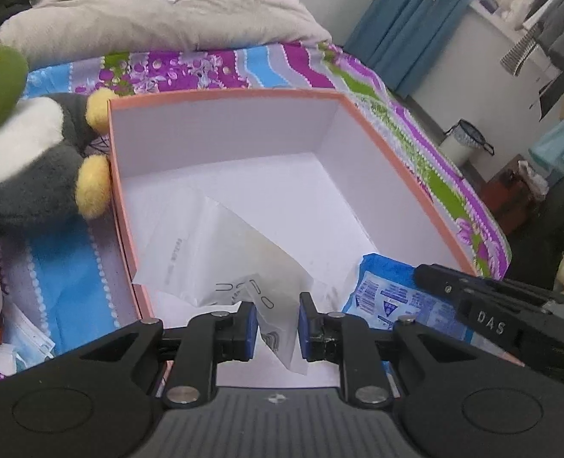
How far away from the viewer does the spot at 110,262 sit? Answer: 28.9 centimetres, roughly.
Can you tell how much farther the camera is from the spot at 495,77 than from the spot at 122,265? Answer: Approximately 122.4 centimetres.
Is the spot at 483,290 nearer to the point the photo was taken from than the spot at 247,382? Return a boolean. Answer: True
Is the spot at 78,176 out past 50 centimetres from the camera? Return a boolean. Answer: False
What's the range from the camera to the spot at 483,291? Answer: It's about 16.1 centimetres away.
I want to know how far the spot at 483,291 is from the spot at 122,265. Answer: Estimated: 30.9 centimetres.
